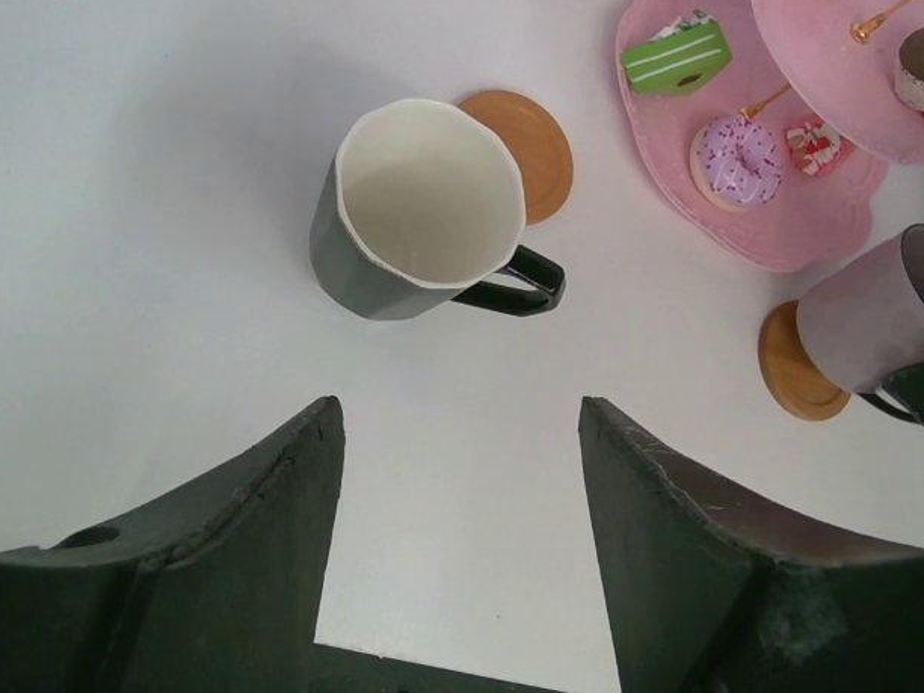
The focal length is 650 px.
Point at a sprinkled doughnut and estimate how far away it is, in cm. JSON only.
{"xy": [739, 165], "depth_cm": 44.2}
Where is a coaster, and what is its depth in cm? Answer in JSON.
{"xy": [511, 115], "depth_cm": 41.7}
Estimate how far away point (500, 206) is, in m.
0.29
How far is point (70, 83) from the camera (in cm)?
32.9
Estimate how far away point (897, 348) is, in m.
0.39
